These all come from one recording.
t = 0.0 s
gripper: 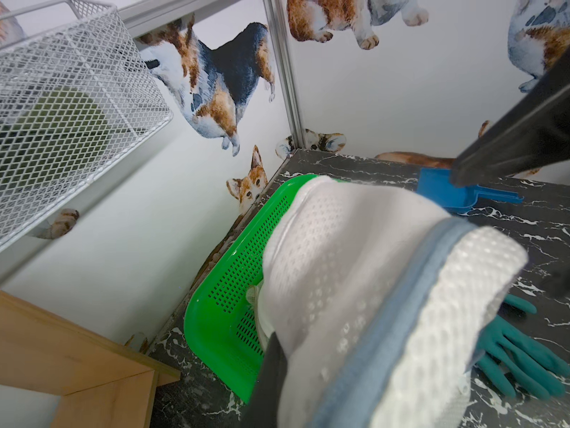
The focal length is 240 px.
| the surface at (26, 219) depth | 20.6 cm |
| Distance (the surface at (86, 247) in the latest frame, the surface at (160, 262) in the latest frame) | 13.0 cm |
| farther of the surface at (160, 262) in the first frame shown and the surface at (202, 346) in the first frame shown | the surface at (160, 262) in the first frame shown |
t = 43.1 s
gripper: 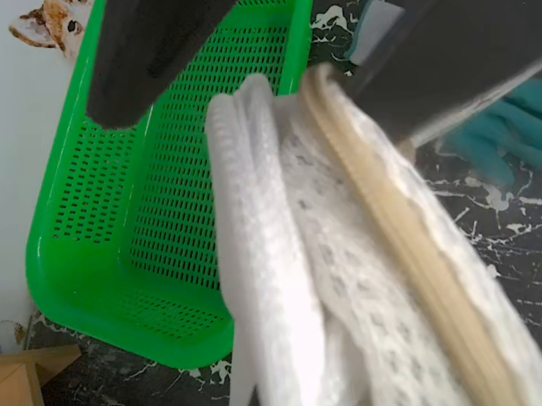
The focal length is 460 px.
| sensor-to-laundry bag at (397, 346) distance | 8.3 cm |
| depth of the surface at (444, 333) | 8.2 cm |
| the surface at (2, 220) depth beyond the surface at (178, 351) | 19.3 cm |
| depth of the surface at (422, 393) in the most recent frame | 8.1 cm |
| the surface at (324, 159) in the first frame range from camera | 72.7 cm |
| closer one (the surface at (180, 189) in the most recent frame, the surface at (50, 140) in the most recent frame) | the surface at (180, 189) in the most recent frame |
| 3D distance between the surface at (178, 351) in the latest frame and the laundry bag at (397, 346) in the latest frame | 33.9 cm |
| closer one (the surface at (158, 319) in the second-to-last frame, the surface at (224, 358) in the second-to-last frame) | the surface at (224, 358) in the second-to-last frame |
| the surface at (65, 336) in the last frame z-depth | 58.1 cm |
